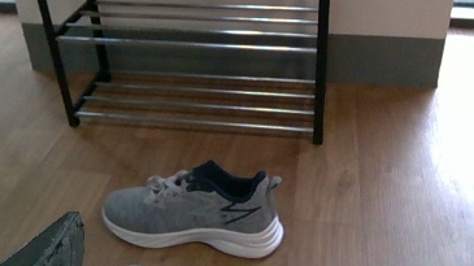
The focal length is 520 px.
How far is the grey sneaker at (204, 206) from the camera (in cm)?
79.5
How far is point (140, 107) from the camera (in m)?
1.11
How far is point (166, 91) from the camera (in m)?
1.16
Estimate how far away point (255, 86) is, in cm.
118.4
